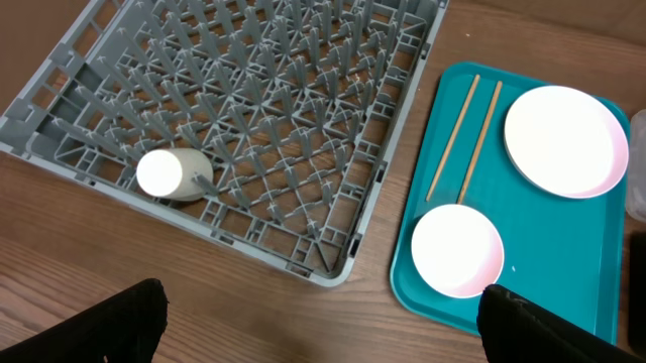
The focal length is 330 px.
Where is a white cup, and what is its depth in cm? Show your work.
Pixel: (169, 166)
Edge pixels: (136, 174), (213, 174)
Size in pixels = 213 − 136 = 77 px
Actual size ≈ 9.6 cm
Distance = focal length × actual size ÷ size in pixels = 330 × 9.6 ÷ 77 = 41.1 cm
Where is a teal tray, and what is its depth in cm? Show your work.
Pixel: (561, 233)
Edge pixels: (411, 184), (622, 233)
Size in pixels = √((622 − 411)² + (233 − 184)²) = 217 px
Actual size ≈ 30.4 cm
Distance = focal length × actual size ÷ size in pixels = 330 × 30.4 ÷ 217 = 46.2 cm
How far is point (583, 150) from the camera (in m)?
0.508
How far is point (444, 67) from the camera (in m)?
0.563
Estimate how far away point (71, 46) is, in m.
0.462
